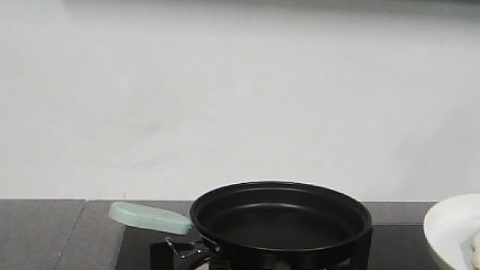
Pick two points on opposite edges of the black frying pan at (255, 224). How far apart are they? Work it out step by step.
True size ≈ 20.9 cm
Opposite edges: (125, 223), (370, 226)
Size in pixels = √((370 - 125)² + (226 - 223)²) = 245 px
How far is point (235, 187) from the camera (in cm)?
55.5
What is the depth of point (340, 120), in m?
0.75
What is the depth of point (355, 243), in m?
0.45
